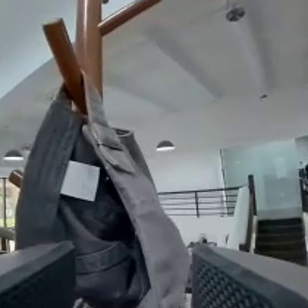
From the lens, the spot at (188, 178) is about 6.97 m away.
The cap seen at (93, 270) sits 0.15 m from the camera.
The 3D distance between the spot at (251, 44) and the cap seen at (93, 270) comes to 4.21 m.
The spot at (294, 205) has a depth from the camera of 5.98 m.
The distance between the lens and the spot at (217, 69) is 4.27 m.
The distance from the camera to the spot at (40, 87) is 1.54 m.
